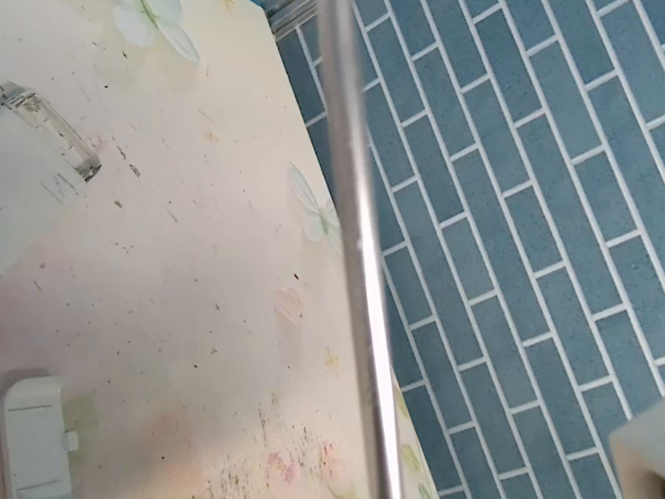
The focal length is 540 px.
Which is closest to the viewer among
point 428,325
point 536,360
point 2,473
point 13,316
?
point 2,473

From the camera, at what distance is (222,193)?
1.487ft

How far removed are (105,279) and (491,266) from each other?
41.8 centimetres

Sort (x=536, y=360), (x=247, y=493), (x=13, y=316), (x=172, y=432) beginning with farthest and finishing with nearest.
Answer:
(x=536, y=360)
(x=247, y=493)
(x=172, y=432)
(x=13, y=316)

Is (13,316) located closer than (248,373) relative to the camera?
Yes

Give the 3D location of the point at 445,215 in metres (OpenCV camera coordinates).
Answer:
(0.138, -0.036, 0.633)

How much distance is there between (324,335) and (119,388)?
219mm

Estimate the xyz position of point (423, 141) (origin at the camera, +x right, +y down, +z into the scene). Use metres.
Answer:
(0.113, -0.121, 0.645)

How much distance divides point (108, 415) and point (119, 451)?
18 mm

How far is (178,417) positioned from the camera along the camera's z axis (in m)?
0.34

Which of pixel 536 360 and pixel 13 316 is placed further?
pixel 536 360

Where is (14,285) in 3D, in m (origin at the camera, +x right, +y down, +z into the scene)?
(-0.151, 0.016, 0.288)

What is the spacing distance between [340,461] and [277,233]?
19.3 centimetres

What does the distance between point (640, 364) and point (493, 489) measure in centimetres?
21.8

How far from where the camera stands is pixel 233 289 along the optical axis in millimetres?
420

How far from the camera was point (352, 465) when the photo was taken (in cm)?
46.2

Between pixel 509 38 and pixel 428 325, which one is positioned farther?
pixel 428 325

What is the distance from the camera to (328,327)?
516mm

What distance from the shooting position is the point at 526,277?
587 millimetres

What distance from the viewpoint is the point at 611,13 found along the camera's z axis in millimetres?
534

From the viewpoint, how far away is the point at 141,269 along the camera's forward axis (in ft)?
1.17

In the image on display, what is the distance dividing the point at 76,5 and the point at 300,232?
244 mm

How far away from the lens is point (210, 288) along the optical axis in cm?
40.0
